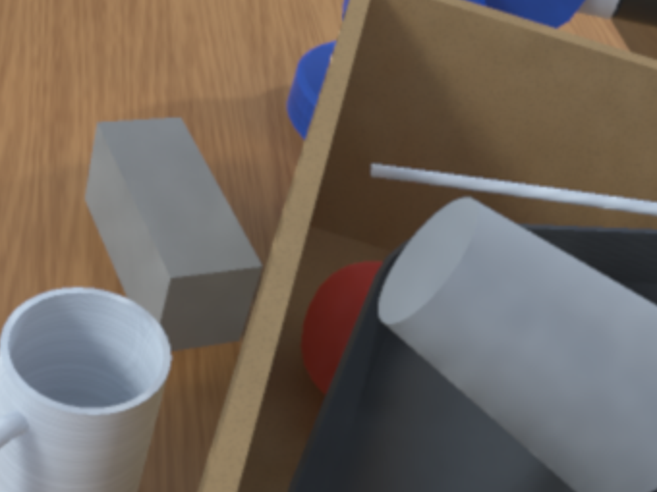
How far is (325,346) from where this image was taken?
21.89 inches

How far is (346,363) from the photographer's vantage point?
0.486 meters

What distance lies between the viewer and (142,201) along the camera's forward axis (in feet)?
1.940

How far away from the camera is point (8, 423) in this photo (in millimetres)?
432

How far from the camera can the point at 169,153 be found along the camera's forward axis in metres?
0.627

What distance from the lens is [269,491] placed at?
544 millimetres

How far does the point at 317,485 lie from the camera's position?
18.12 inches

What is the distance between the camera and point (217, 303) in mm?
585
